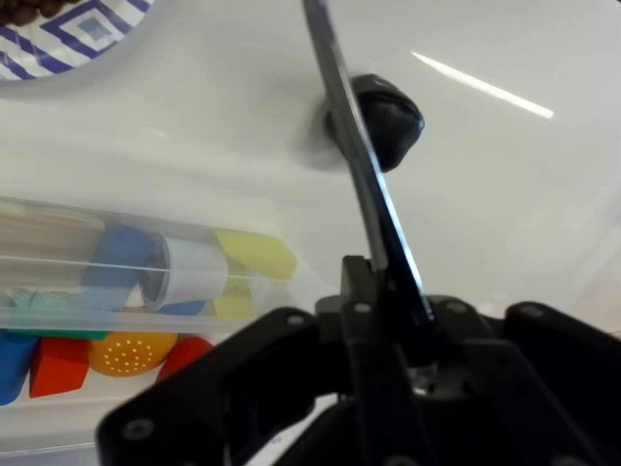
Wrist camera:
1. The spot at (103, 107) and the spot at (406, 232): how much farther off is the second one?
Approximately 17.9 centimeters
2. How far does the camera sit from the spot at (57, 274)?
Approximately 28.8 centimeters
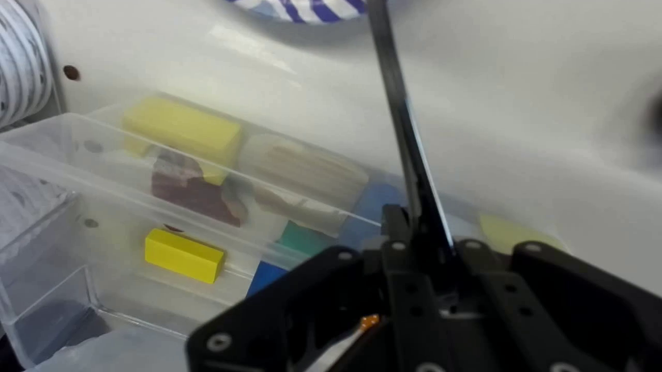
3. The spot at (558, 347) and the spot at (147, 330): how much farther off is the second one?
Approximately 25.7 centimeters
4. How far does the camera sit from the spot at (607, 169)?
Approximately 22.0 centimeters
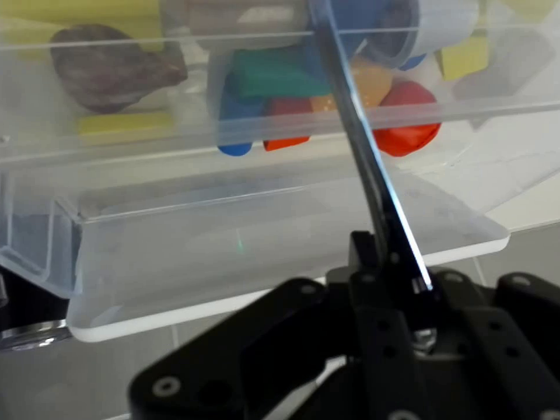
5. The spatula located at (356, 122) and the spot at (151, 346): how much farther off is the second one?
Approximately 33.4 centimeters
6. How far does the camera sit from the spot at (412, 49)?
Approximately 21.9 centimeters
